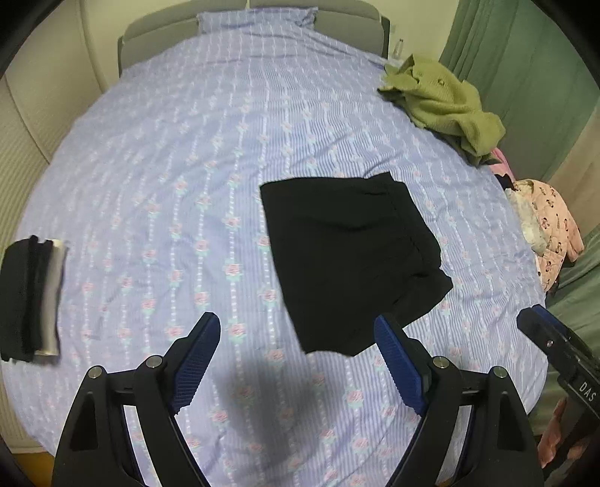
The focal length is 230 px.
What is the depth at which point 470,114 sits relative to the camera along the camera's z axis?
459mm

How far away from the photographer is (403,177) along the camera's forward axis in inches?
17.57

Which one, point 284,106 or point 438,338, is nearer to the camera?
point 438,338

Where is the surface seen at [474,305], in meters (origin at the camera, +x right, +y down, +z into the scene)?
(0.340, 0.098, 0.341)

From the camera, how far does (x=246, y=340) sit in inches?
11.53

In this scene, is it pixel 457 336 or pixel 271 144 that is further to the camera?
pixel 271 144

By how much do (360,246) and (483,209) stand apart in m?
0.403

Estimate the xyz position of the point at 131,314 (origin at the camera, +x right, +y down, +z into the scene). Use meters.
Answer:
(-0.262, 0.095, 0.285)

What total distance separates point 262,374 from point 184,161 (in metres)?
0.420

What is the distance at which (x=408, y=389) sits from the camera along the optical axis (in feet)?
0.219

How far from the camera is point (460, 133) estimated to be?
0.497 m

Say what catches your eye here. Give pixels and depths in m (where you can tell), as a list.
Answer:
- grey headboard (161,34)
- crumpled green sweater (446,104): 0.497 m
- blue flowered bedsheet (169,169): 0.395 m

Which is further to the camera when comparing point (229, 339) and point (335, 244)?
point (335, 244)

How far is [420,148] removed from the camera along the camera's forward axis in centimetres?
50.5

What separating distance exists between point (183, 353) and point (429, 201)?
0.502 metres

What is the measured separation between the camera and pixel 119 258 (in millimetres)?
317

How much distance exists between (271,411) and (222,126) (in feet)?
1.863

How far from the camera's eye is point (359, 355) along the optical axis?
0.300 meters
